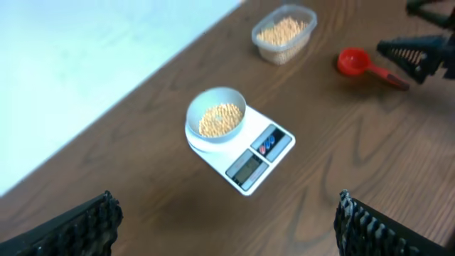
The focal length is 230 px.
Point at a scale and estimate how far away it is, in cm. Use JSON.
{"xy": [245, 157], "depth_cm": 45.2}
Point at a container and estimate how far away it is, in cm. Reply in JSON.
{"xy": [277, 53], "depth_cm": 55.4}
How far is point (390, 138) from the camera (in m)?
0.436
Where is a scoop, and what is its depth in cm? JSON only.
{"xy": [354, 63], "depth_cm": 53.4}
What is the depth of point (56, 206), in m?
0.501
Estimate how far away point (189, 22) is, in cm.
69.6
